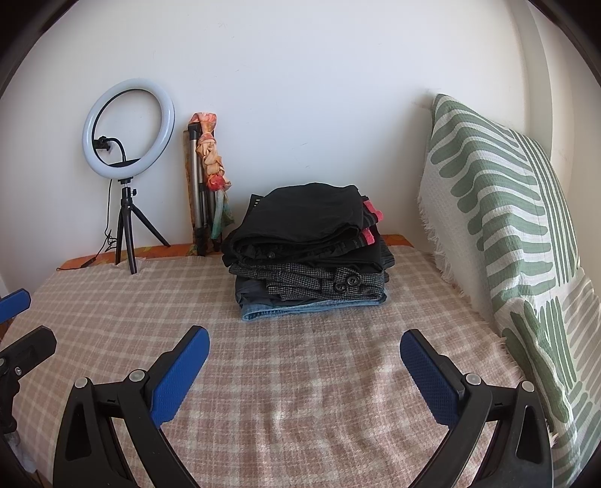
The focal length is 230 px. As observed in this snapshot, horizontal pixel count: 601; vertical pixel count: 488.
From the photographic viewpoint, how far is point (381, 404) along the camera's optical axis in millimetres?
216

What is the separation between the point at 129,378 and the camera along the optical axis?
0.199ft

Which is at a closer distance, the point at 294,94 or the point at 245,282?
the point at 245,282

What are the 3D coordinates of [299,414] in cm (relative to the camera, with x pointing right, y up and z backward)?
(-0.3, -17.0, -21.1)

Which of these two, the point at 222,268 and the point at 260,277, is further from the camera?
the point at 222,268

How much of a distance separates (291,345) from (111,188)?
0.620 m

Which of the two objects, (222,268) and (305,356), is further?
(222,268)

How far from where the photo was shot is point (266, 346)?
297 millimetres

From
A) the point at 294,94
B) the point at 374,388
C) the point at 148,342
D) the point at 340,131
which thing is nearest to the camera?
the point at 374,388

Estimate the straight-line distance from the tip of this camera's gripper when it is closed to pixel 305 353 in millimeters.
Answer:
183

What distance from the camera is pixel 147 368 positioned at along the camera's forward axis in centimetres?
24.1

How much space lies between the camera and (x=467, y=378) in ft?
0.200

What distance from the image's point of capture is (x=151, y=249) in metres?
0.543

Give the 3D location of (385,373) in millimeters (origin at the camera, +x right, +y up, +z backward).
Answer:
(104, -144, -253)

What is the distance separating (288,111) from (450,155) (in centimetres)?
37.9

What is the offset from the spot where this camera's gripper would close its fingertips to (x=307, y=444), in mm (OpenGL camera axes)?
(3, -153, -51)

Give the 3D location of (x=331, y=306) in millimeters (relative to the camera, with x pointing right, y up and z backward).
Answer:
(46, -75, -359)

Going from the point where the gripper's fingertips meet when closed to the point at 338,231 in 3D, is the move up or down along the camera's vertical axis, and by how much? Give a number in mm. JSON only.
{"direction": "up", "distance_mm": 68}

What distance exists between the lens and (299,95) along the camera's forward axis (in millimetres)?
420

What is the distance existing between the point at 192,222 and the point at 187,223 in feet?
0.113

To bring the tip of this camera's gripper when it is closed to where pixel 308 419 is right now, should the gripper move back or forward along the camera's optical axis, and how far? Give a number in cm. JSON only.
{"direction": "forward", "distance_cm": 7.7}

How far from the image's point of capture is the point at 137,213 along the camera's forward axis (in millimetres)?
453

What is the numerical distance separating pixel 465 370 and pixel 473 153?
41.9cm

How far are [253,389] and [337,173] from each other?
1.586 ft

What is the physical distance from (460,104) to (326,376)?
0.642m

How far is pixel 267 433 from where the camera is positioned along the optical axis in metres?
0.189

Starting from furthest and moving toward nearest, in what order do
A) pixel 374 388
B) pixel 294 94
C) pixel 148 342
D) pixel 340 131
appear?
1. pixel 340 131
2. pixel 294 94
3. pixel 148 342
4. pixel 374 388
